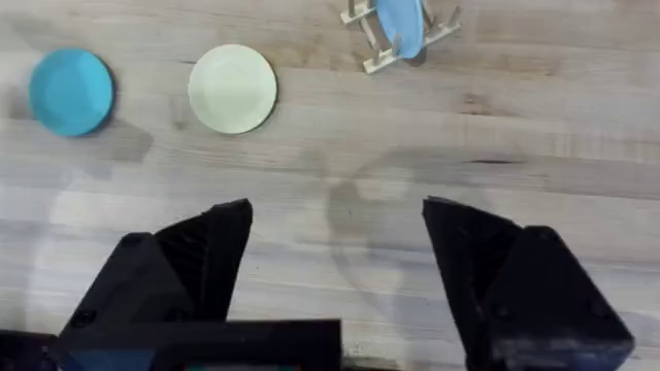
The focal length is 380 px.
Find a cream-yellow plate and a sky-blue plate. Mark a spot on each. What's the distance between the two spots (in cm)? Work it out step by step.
Cream-yellow plate: pixel (232, 86), depth ≈ 49.2 cm
Sky-blue plate: pixel (72, 91), depth ≈ 50.0 cm
Difference in the image plane ≈ 21.5 cm
Depth difference = 50.0 − 49.2 = 0.8 cm
Distance = √(difference in the image plane² + depth difference²) = √(21.5² + 0.8²) = 21.5 cm
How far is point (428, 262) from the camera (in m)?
0.483
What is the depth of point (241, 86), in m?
0.491
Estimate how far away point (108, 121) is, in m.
0.503
